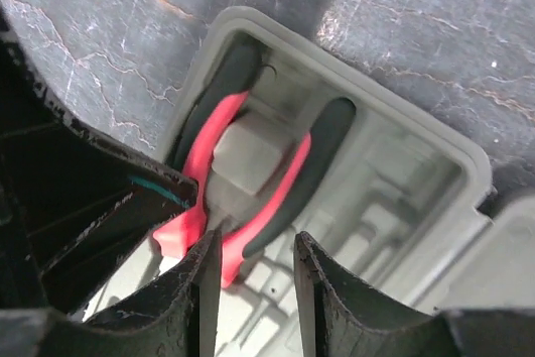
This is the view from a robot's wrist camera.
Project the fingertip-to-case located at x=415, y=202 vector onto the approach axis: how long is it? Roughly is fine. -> Approx. 23 millimeters
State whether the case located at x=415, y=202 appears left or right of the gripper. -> Right
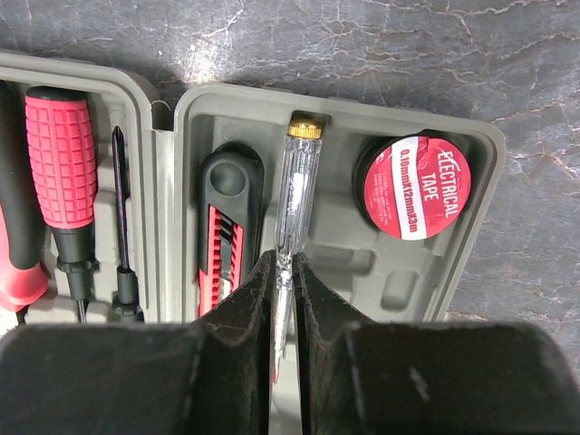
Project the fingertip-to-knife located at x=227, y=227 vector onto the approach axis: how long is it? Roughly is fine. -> Approx. 12 millimeters
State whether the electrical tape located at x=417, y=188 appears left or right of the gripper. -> Right
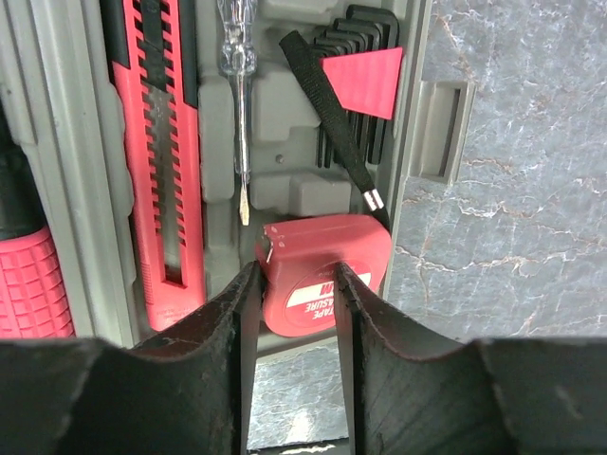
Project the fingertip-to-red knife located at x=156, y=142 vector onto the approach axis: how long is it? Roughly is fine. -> Approx. 18 millimeters
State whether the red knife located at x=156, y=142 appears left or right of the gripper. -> Left
